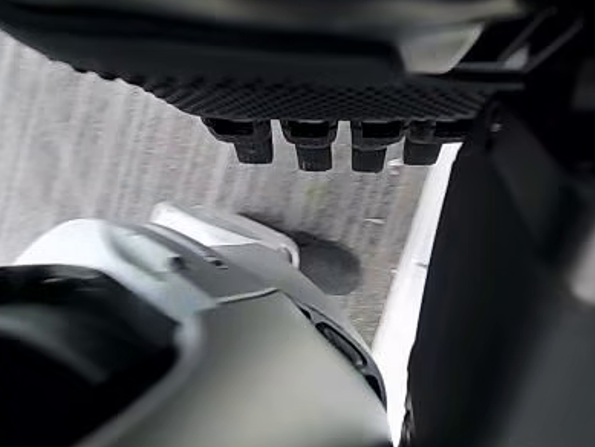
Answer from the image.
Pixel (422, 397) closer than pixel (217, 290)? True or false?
true

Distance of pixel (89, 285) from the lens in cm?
9.6

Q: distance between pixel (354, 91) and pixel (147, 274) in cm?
6.5

